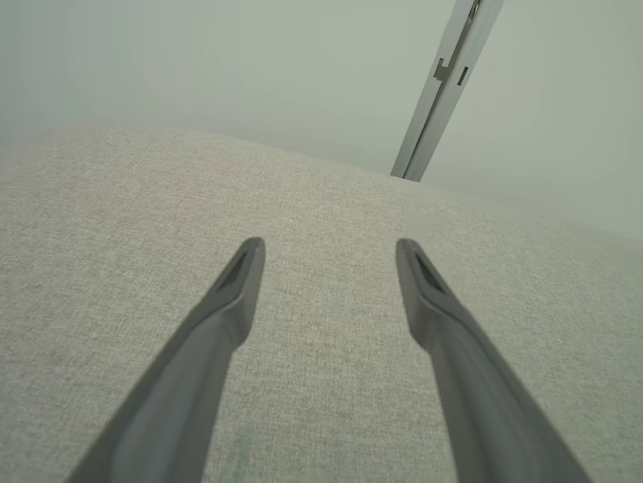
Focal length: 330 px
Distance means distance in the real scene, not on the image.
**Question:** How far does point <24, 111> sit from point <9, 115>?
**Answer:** 41 mm

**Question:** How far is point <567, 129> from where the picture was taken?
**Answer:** 677 mm

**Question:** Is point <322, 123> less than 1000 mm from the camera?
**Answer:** Yes

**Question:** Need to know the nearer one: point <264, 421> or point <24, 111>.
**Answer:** Point <264, 421>

